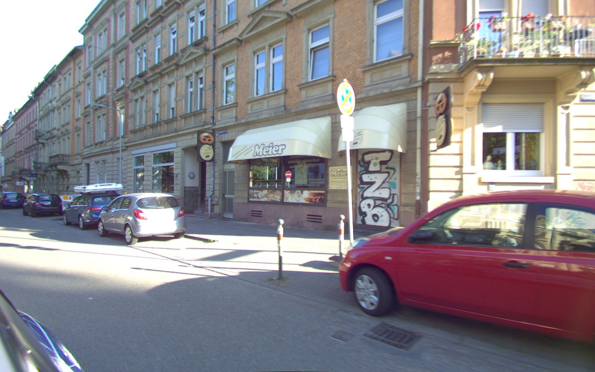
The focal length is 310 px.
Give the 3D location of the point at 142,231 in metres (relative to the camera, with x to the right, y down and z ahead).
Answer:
(-4.30, 1.30, 8.80)

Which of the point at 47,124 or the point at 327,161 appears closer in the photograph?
the point at 327,161

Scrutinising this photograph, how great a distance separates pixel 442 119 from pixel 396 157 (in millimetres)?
1706

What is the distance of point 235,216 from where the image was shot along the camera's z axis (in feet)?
45.4

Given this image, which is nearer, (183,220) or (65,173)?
(183,220)

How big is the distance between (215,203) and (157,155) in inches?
310

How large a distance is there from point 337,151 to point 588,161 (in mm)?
6555

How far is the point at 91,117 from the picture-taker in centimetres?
2770

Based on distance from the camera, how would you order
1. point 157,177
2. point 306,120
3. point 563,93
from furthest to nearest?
point 157,177 → point 306,120 → point 563,93

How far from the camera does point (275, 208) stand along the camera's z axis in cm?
1222

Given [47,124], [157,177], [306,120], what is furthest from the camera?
[47,124]

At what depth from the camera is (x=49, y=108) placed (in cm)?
3937

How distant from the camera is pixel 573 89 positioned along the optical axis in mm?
7745

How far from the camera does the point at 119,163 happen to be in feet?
78.7

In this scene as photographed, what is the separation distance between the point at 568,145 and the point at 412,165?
150 inches

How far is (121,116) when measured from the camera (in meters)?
24.0

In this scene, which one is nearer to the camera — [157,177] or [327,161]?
[327,161]

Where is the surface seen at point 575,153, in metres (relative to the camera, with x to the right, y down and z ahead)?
(7.25, -0.78, 7.91)

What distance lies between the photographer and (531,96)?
8.10 meters

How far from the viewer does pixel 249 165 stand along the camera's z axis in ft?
43.5

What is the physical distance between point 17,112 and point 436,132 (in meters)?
77.7

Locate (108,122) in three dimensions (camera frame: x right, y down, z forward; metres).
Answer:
(-14.88, -4.88, 24.94)

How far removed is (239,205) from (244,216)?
576 millimetres
